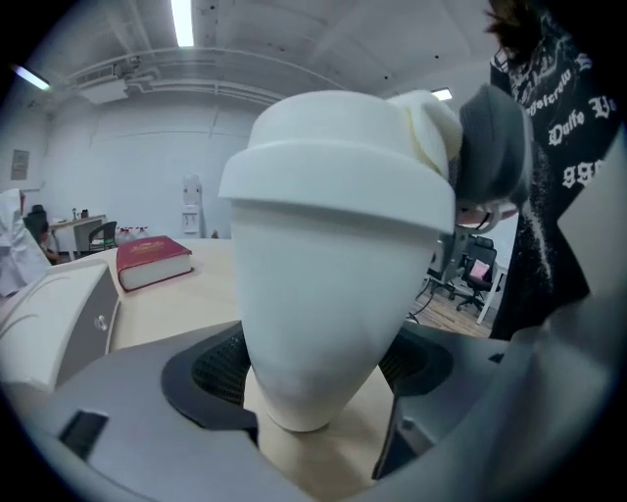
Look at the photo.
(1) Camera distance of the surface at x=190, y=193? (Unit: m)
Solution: 1.937 m, roughly.
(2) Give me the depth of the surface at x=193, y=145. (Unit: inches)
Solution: It's about 71.7 in away.
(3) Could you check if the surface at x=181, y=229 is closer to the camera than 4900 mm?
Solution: Yes.
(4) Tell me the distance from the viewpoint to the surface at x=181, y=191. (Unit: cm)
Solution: I'd estimate 193.4 cm.
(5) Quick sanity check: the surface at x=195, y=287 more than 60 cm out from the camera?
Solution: No.
